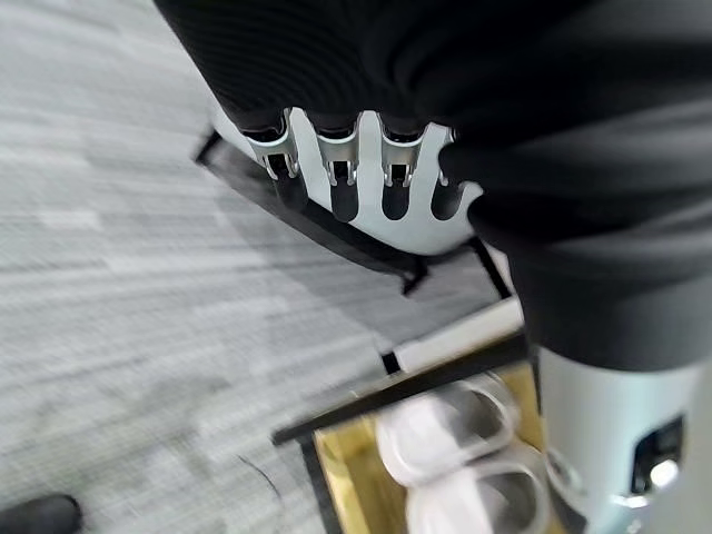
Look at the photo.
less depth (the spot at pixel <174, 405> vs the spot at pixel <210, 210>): the spot at pixel <174, 405>
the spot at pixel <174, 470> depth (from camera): 25.2 inches
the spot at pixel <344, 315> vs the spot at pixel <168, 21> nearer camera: the spot at pixel <168, 21>
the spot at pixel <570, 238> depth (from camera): 2.5 inches
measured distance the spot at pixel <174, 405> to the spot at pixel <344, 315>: 19.7 inches
